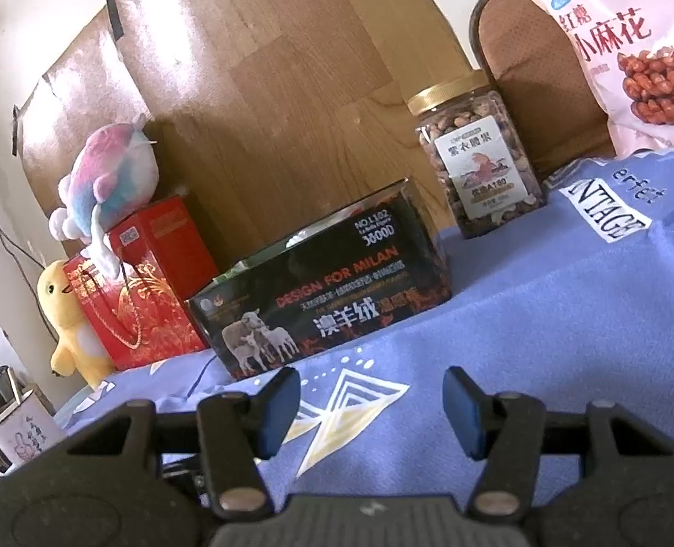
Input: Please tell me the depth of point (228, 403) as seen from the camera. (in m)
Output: 0.092 m
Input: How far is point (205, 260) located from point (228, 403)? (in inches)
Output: 19.8 in
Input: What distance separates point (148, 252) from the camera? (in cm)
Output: 48.8 cm
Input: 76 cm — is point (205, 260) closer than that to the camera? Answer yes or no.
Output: Yes
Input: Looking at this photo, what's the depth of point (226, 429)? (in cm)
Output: 8.0 cm
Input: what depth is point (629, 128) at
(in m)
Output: 0.351 m
